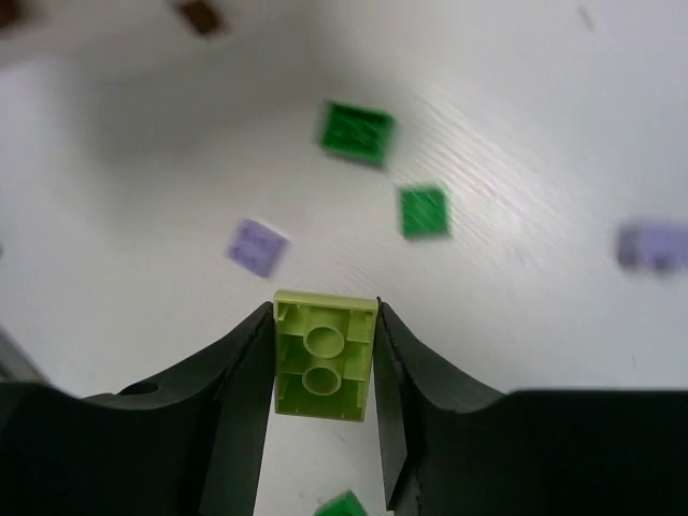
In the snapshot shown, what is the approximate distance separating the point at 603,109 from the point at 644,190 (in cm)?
5.5

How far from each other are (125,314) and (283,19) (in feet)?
0.89

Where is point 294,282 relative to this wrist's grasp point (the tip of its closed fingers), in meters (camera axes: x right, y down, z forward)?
(-0.031, -0.003, 0.164)

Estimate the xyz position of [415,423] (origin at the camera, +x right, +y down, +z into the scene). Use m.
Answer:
(0.011, 0.024, 0.063)

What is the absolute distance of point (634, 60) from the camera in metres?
0.25

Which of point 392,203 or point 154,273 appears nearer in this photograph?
point 392,203

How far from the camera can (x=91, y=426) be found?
0.04 m

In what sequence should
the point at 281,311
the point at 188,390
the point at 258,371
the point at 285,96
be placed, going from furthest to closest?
the point at 285,96 > the point at 281,311 > the point at 258,371 > the point at 188,390

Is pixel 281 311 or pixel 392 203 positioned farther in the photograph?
pixel 392 203

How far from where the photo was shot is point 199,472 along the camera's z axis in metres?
0.07

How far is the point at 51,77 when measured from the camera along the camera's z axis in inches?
14.85

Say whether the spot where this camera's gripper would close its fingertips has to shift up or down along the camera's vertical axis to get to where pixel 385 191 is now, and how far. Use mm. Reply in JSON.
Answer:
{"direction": "up", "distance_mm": 67}

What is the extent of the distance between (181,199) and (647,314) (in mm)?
337

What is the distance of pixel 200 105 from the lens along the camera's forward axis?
0.33 m

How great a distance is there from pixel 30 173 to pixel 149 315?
18.5 cm

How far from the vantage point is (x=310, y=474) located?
314 millimetres

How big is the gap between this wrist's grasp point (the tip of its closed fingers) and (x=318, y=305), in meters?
0.02

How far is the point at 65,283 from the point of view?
380 millimetres

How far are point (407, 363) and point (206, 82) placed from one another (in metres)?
0.32

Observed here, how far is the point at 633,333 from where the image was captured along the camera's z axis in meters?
0.25

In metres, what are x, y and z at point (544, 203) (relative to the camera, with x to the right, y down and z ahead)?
(0.126, -0.038, 0.263)

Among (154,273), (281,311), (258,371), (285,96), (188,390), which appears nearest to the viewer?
(188,390)

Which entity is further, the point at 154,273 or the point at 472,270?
the point at 154,273

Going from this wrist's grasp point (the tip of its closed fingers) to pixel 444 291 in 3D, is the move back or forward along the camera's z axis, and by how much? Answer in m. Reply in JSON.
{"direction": "forward", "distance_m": 0.133}

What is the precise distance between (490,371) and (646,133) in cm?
17.2

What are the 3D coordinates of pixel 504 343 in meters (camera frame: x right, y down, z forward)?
(0.104, 0.051, 0.272)

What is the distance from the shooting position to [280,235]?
313mm
